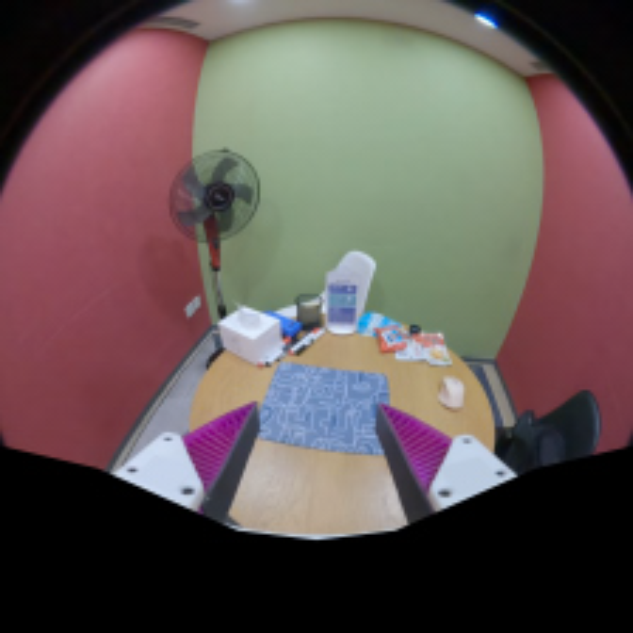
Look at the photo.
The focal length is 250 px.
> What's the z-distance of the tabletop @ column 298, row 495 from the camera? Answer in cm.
~37 centimetres.
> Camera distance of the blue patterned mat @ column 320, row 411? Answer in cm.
~54 centimetres.
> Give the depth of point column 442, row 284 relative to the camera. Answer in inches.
~57 inches.
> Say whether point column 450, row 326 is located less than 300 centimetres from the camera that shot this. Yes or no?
Yes.
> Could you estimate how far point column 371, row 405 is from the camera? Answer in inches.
~22 inches.
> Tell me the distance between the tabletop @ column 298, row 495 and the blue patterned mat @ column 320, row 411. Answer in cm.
~21 centimetres.
